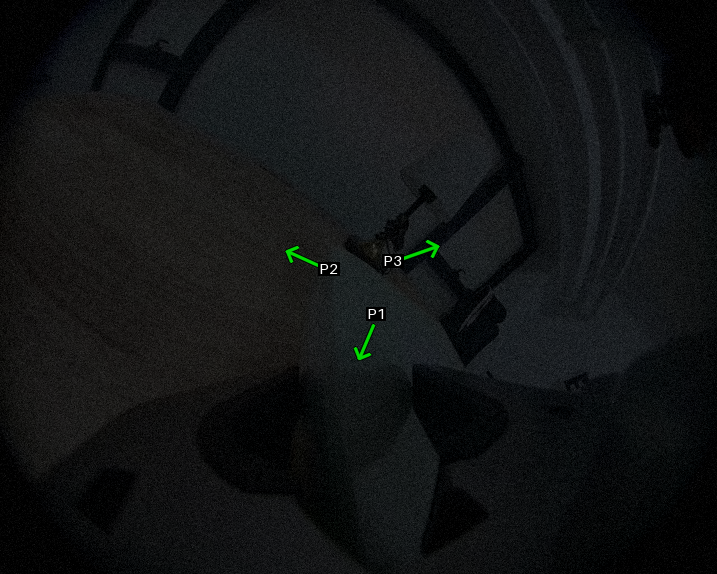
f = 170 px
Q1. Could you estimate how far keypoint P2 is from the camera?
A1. 20.7 centimetres

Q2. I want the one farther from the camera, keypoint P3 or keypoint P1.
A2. keypoint P3

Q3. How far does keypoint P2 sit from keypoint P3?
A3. 98.5 centimetres

